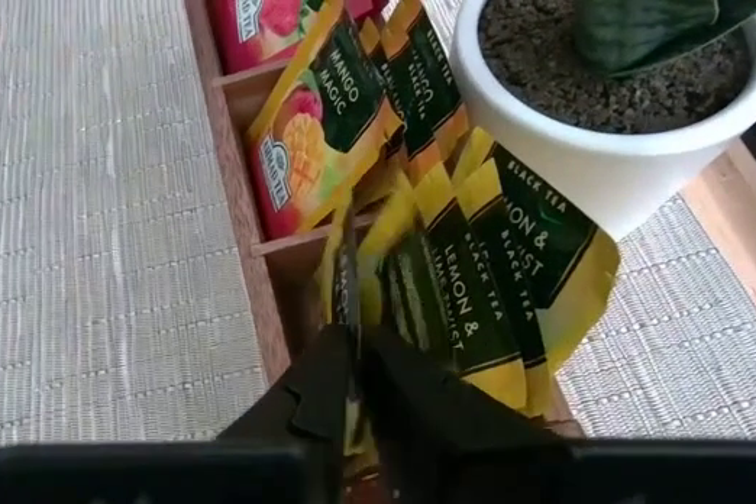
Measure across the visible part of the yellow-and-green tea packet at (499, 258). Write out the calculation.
Physical size ≈ 6.2 cm
Endpoints: (473, 172), (547, 410)
Size in pixels = √((547 - 473)² + (410 - 172)²) = 249 px
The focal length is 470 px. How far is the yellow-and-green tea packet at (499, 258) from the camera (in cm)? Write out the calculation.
Depth = focal length · physical size / size in pixels = 470 · 6.2 / 249 = 11.7 cm
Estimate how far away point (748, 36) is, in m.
0.135
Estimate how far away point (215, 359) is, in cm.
18.8
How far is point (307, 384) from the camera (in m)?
0.073
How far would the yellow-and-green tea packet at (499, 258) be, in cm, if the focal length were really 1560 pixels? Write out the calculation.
Depth = focal length · physical size / size in pixels = 1560 · 6.2 / 249 = 38.8 cm
